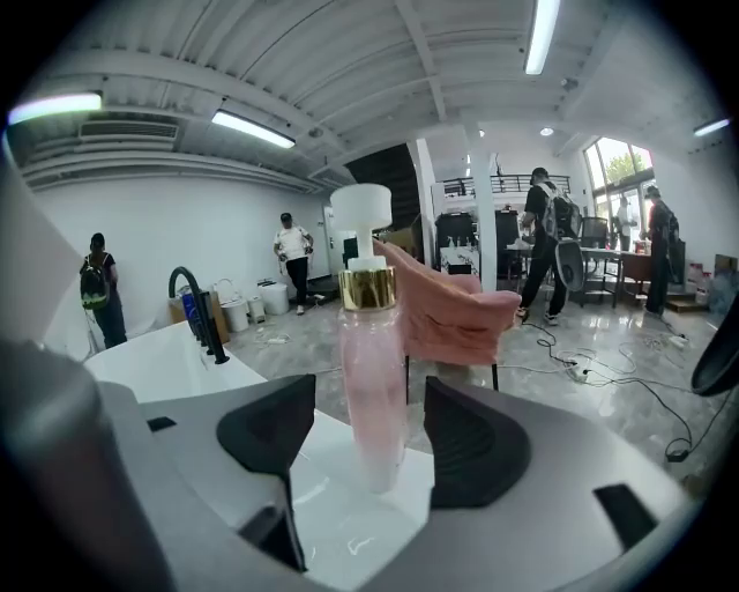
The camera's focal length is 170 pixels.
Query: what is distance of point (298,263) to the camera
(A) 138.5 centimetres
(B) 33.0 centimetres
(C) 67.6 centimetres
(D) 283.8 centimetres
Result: (D)
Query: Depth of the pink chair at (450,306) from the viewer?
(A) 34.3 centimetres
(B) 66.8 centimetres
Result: (B)
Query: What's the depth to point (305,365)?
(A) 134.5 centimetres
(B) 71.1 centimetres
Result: (A)
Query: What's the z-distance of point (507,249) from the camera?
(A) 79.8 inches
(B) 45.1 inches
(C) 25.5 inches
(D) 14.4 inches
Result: (A)
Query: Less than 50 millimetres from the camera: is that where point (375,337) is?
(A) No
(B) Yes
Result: (A)
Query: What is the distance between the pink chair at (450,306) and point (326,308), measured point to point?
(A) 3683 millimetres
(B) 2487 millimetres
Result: (B)
